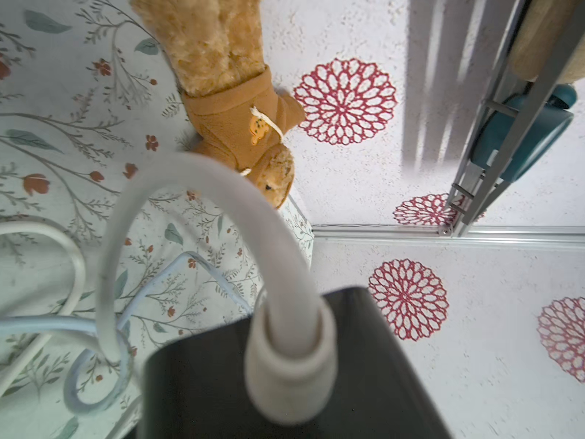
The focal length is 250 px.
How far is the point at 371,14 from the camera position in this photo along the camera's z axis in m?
0.293

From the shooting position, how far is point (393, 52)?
32.8 centimetres

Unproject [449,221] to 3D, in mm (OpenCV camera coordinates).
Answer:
(435, 4, 689)

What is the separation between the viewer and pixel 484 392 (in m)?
0.570

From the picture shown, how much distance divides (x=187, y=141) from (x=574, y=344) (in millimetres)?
866

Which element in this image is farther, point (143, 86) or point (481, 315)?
point (481, 315)

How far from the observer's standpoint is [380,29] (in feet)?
1.001

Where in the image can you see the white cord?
(286, 281)

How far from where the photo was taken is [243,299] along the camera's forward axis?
0.397m

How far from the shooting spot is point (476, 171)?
33.9cm

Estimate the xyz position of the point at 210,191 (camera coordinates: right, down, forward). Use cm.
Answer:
(-2.1, -0.7, 6.3)

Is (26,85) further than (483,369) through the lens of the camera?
No

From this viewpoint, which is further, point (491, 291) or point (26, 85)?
point (491, 291)

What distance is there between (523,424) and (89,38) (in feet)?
3.022

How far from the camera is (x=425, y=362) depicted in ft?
2.062

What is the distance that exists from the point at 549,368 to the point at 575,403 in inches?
2.44

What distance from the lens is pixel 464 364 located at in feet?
1.972

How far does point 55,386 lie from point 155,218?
0.144m
